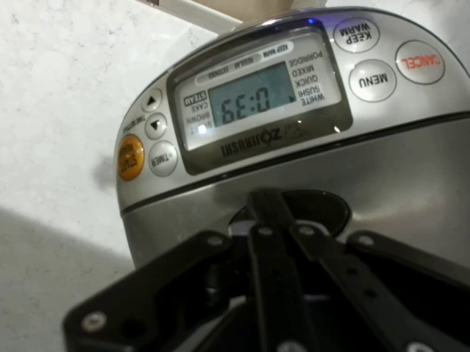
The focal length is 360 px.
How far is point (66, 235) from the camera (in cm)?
45.8
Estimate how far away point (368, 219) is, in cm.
16.7
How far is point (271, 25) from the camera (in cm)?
18.7
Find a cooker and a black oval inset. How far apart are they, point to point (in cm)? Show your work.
Cooker: at (412, 166), depth: about 16.1 cm
Black oval inset: at (321, 208), depth: about 16.8 cm
Gap across the image: about 4.3 cm
Depth gap = 16.8 - 16.1 = 0.7 cm
Total distance = sqrt(gap across the image^2 + depth gap^2) = sqrt(4.3^2 + 0.7^2) = 4.4 cm
